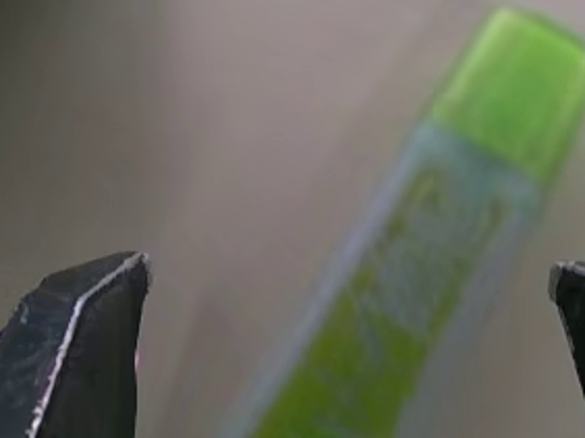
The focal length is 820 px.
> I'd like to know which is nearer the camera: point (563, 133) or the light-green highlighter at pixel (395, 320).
It's the light-green highlighter at pixel (395, 320).
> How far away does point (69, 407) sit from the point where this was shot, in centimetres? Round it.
Roughly 7 centimetres from the viewpoint.
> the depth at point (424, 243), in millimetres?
Somewhere near 124 millimetres.
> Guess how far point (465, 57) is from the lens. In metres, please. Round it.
Approximately 0.15 metres.
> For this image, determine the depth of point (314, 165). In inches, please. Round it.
About 6 inches.
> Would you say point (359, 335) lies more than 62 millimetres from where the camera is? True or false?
True.
